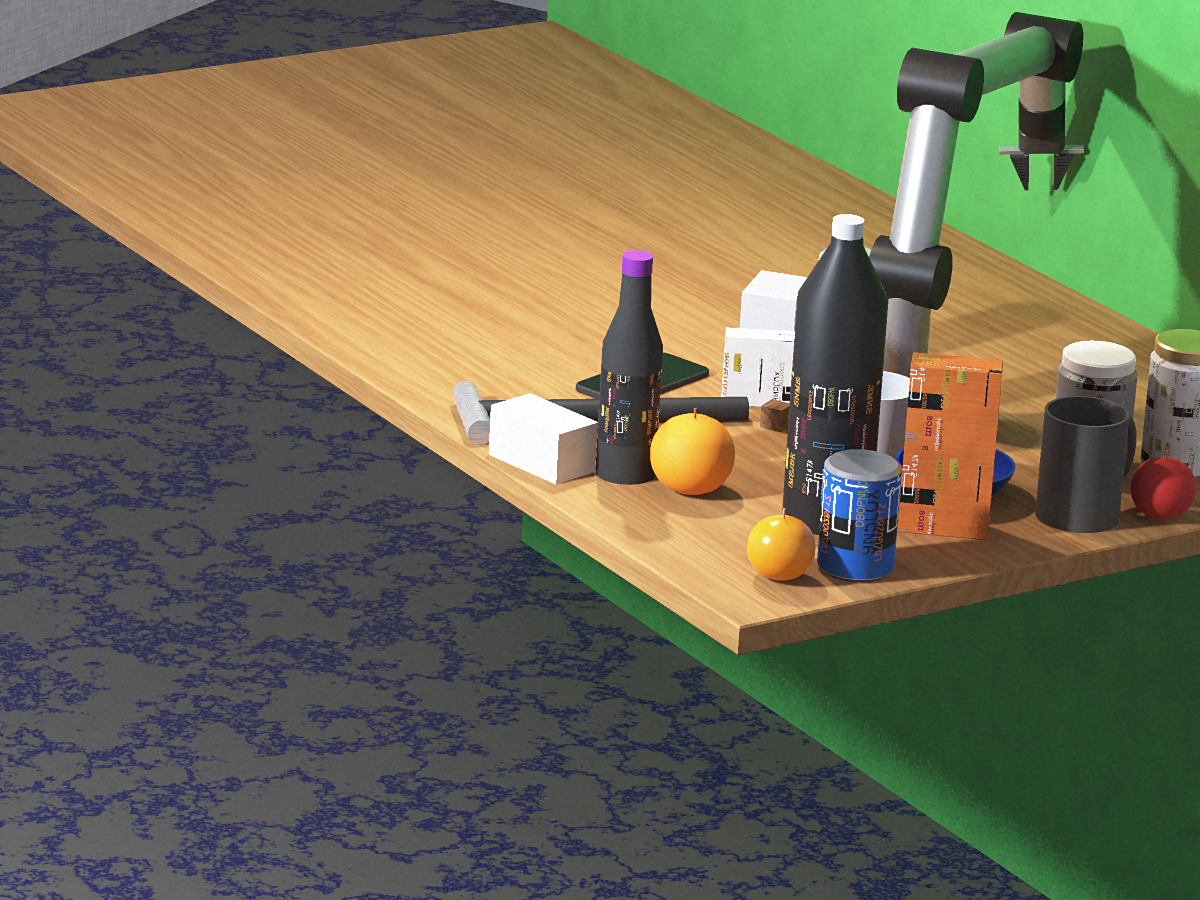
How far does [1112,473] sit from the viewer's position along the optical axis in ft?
15.81

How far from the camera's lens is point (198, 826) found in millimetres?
5776

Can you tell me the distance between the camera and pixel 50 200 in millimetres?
7808

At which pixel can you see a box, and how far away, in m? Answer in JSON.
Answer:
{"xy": [758, 365], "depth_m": 5.087}

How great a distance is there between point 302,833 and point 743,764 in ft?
1.90

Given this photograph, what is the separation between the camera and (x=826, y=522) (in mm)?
4683

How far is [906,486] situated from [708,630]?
0.29 meters

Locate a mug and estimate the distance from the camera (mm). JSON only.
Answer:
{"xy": [1084, 463], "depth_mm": 4805}

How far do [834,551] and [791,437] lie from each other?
0.502ft

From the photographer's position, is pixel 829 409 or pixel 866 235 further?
pixel 866 235

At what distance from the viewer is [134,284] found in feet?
24.51

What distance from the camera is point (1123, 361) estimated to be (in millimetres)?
4922

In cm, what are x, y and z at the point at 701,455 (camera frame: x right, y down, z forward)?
(10.0, 0.5, 482.7)

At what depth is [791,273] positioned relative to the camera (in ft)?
18.01

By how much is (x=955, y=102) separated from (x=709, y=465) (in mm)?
474

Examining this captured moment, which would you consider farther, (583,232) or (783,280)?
(583,232)

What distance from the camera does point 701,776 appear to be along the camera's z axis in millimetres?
5972

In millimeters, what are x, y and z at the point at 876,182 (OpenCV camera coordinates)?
(325, -314, 5781)
